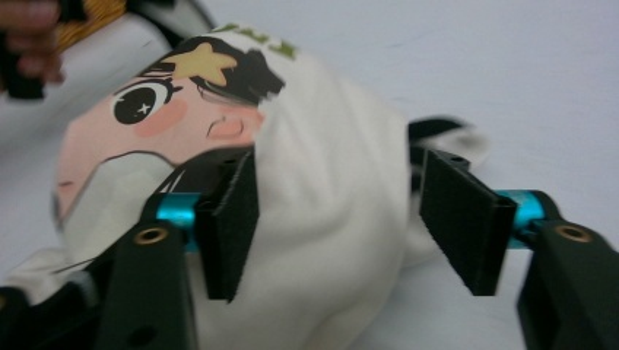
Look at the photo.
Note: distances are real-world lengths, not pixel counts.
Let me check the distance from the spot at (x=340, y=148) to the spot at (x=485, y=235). 2.9 inches.
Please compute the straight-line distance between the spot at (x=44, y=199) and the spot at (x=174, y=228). 8.5 inches.
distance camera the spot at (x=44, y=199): 8.5 inches.
